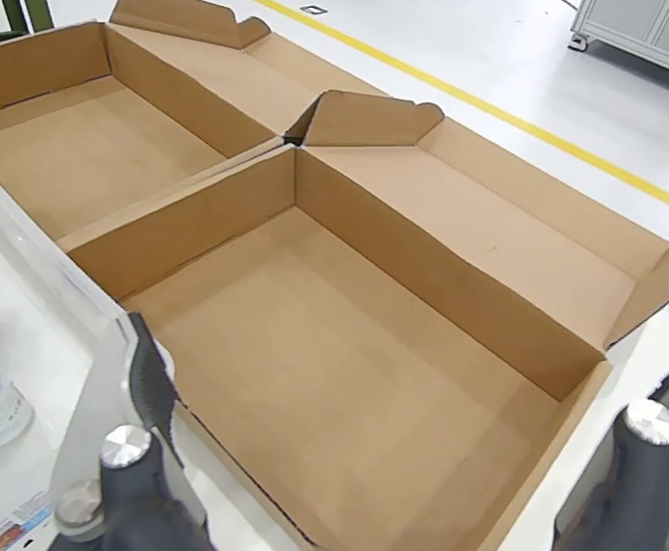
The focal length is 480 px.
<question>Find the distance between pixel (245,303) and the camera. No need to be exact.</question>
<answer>Roughly 41 centimetres from the viewpoint.</answer>
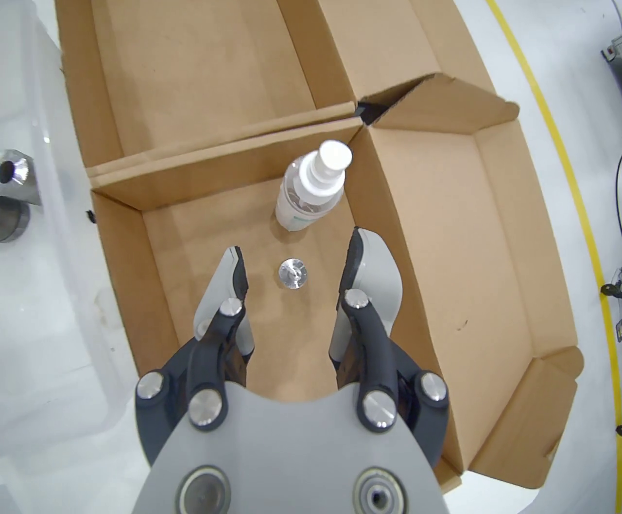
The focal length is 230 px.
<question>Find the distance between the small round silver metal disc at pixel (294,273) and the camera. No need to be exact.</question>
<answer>Roughly 23 centimetres from the viewpoint.</answer>
